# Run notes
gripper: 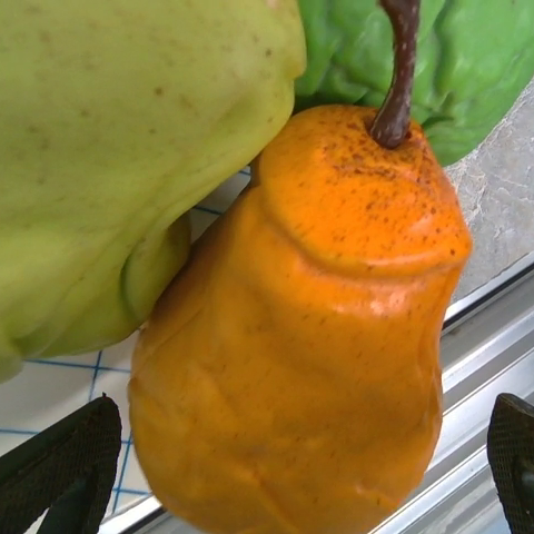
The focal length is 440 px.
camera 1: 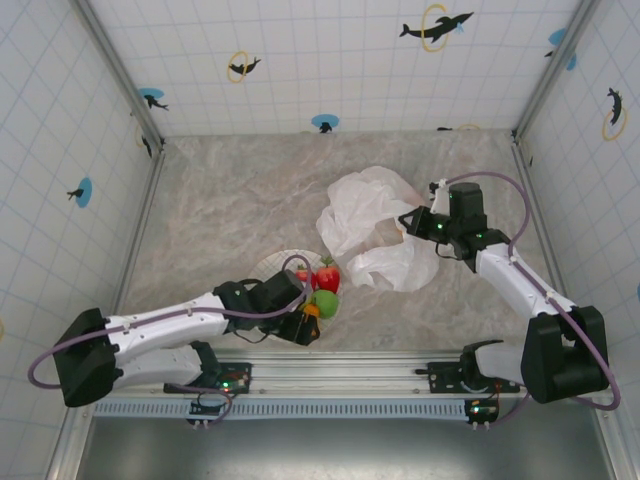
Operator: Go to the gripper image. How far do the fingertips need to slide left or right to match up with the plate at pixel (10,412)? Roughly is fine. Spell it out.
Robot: Left eight centimetres
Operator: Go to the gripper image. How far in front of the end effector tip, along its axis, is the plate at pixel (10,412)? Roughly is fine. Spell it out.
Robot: One centimetre
